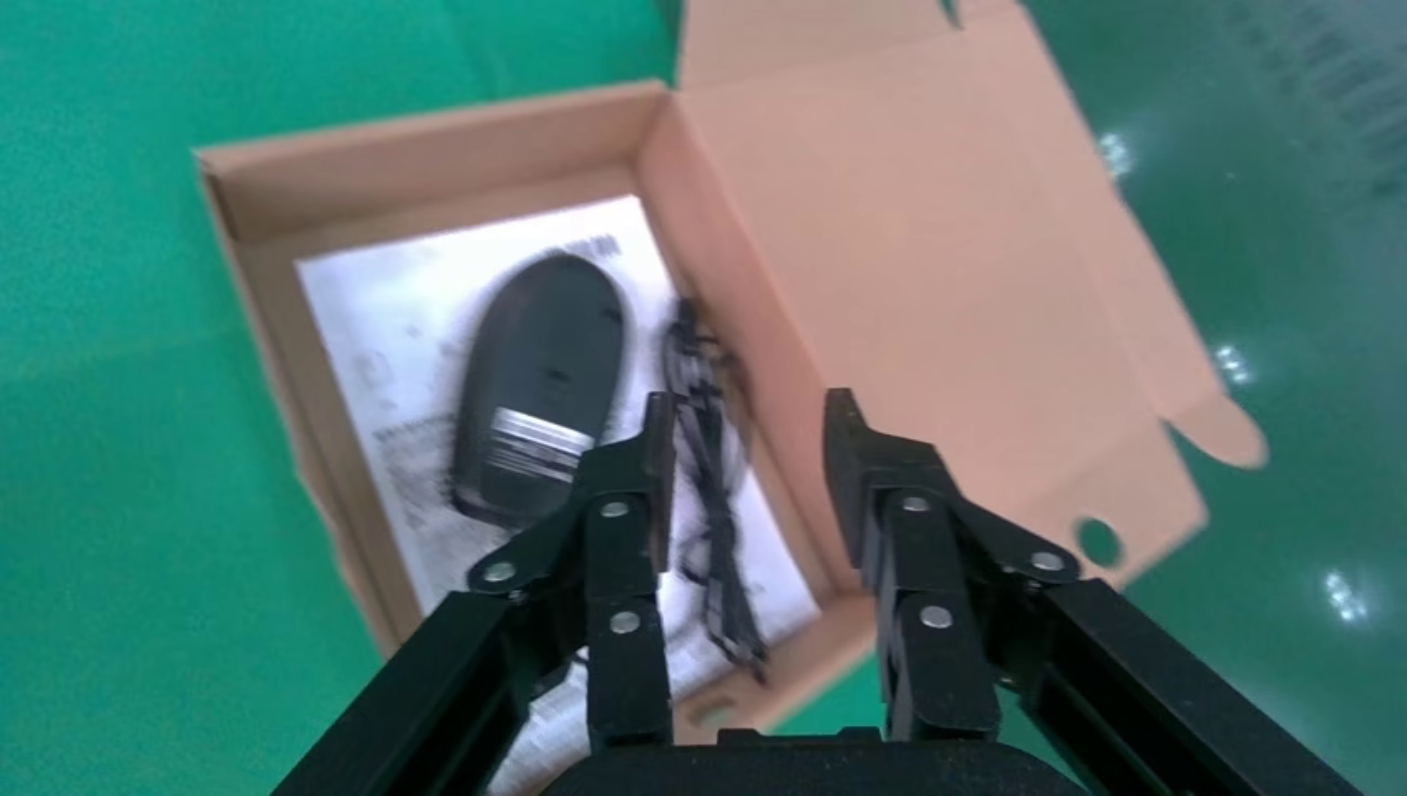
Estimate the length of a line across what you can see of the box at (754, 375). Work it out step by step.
Physical span ≈ 24.4 cm
Edges: (655, 82), (852, 665)
Apparent span = √((852 - 655)² + (665 - 82)²) = 615 px
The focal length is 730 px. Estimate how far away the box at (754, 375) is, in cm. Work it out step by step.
Depth = focal length · physical span / apparent span = 730 · 24.4 / 615 = 29.0 cm
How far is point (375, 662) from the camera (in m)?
0.24
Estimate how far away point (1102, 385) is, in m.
0.34
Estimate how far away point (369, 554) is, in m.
0.25
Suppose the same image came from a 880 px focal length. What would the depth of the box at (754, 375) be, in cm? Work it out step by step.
Depth = focal length · physical span / apparent span = 880 · 24.4 / 615 = 34.9 cm
